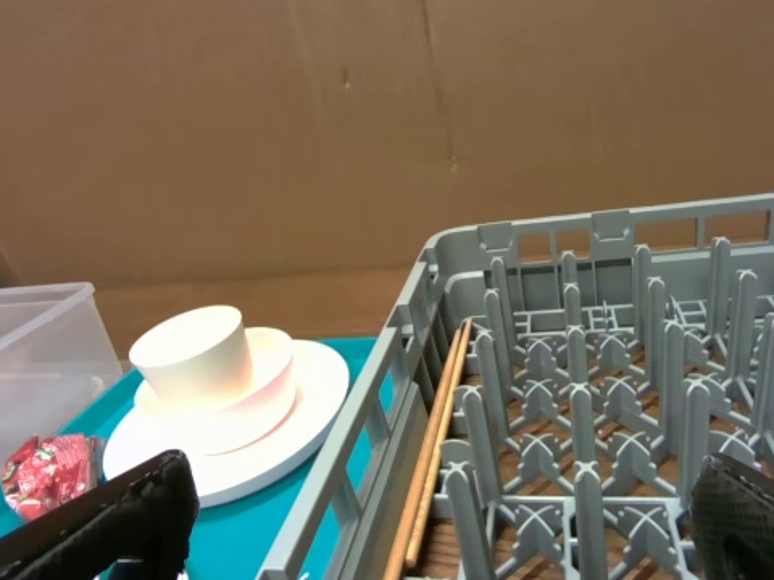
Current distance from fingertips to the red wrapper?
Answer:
Approx. 41 centimeters.
